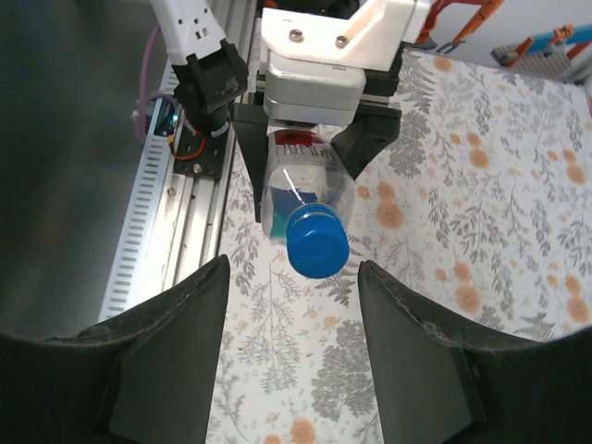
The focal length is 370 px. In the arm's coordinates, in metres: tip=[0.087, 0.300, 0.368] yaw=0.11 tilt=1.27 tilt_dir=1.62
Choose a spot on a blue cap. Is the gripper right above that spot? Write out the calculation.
Blue cap: at (316, 242)
Going straight down, the gripper lands at: (242, 337)
Error right in the picture: about 0.014 m
Error up in the picture: about 0.017 m
Picture right, in the arm's axes = (cos(yaw), sin(yaw)) = (cos(0.11), sin(0.11)) = (0.994, 0.110)
Picture up, in the arm's axes = (-sin(yaw), cos(yaw)) = (-0.110, 0.994)
Move = error right * picture right + error up * picture up = 0.014 * (0.994, 0.110) + 0.017 * (-0.110, 0.994) = (0.012, 0.018) m
New position = tip + move = (0.087, 0.300) + (0.012, 0.018) = (0.099, 0.318) m
Distance to move = sqrt(0.012^2 + 0.018^2) = 0.022 m
Lined up (within 0.02 m)? 0.022 >= 0.02, so no
